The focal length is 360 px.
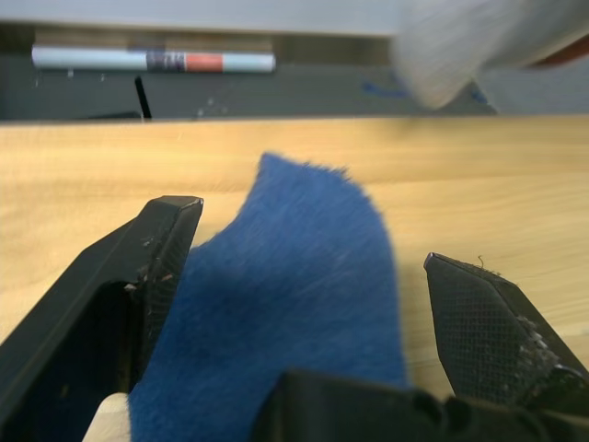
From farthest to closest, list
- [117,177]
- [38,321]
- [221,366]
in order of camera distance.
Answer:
[117,177], [221,366], [38,321]

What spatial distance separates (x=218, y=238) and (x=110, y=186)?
0.05 meters

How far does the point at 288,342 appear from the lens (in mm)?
105

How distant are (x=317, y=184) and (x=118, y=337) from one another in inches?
3.79

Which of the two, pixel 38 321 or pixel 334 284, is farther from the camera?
pixel 334 284

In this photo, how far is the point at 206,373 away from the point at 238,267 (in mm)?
32

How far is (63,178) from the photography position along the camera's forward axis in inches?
5.43

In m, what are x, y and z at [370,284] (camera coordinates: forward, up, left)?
(0.123, -0.022, -0.026)

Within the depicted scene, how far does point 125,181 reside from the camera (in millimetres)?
140

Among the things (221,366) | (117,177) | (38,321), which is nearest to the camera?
(38,321)

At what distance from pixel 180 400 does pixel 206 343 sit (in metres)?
0.01

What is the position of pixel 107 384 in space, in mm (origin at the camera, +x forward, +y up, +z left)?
(63, -28, 32)

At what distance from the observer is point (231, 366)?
97 millimetres

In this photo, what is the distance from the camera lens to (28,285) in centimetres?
12.4

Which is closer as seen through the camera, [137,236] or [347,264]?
[137,236]

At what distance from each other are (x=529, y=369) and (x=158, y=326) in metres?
0.07

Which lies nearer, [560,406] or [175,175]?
[560,406]

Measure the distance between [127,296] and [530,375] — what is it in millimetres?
73

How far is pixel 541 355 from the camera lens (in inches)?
2.51

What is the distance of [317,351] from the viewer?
10.7 cm

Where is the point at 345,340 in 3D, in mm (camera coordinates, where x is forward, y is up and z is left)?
(111, -36, -16)

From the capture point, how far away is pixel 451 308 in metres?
0.09

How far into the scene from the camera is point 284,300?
0.11 metres
